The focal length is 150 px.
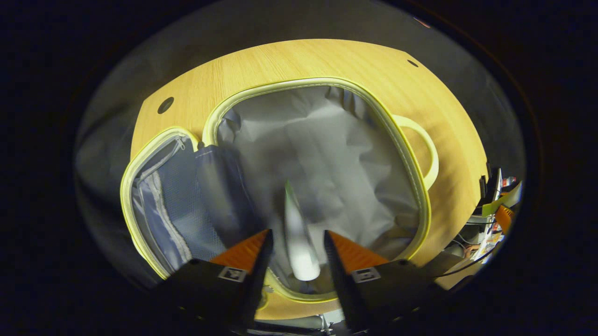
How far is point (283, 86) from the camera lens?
0.567 feet

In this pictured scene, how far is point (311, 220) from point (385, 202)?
122 mm

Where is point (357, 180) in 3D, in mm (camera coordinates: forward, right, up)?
(218, 92, -18)

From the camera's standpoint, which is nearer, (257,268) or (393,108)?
(257,268)

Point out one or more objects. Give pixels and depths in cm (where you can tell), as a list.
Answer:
- small suitcase (411,158): 15.8 cm
- wooden table (289,60): 24.9 cm
- mesh pocket (177,200)

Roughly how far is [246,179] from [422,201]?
0.253 meters

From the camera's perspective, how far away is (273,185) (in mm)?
206

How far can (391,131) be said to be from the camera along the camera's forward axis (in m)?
0.172

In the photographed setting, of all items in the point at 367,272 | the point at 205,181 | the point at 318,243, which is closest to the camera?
the point at 367,272

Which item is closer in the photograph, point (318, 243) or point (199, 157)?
point (199, 157)

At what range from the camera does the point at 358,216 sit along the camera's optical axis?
0.681ft

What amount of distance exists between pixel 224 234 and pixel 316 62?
394mm

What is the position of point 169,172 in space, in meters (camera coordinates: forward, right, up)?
(0.184, -0.217, -0.003)

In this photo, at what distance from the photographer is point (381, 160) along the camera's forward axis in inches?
7.95

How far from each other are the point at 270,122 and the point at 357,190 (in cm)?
17.9

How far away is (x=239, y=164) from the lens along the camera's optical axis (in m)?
0.200

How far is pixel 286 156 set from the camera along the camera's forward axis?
0.216m

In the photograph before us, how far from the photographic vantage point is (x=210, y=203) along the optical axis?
135 millimetres
